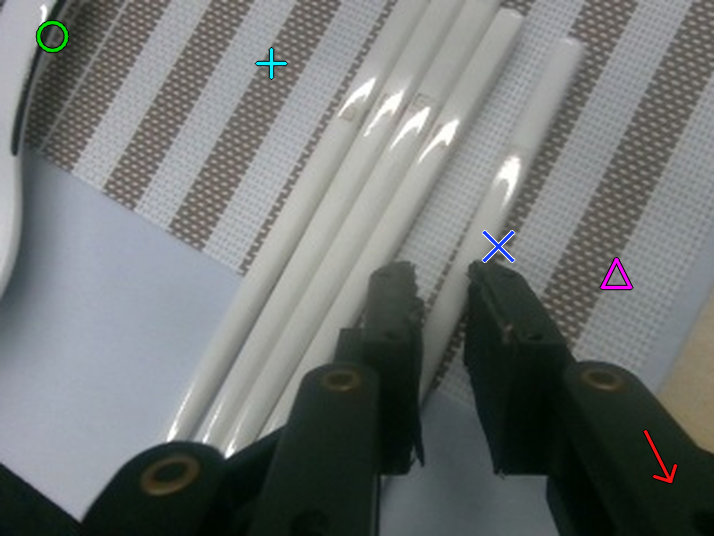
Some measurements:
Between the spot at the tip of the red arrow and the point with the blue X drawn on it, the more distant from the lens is the point with the blue X drawn on it.
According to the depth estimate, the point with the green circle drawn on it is 0.131 meters from the camera.
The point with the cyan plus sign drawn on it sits 0.130 meters from the camera.
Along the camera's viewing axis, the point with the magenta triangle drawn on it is 0.107 meters out.
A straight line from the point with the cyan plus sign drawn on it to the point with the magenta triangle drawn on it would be 0.102 meters long.
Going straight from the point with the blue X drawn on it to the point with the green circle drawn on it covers 0.125 meters.
